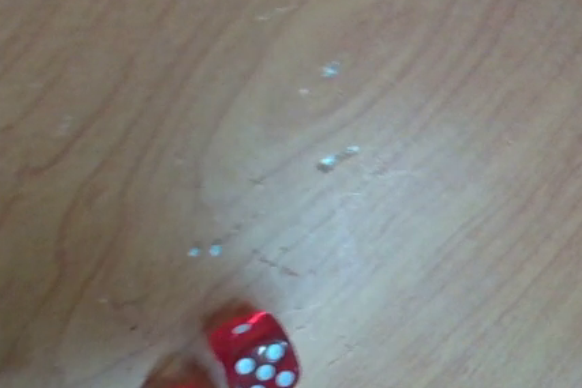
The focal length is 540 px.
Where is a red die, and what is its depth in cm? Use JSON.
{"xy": [254, 349], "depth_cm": 11.2}
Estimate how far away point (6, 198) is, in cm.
10.8
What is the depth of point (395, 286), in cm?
13.5
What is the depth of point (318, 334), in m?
0.132
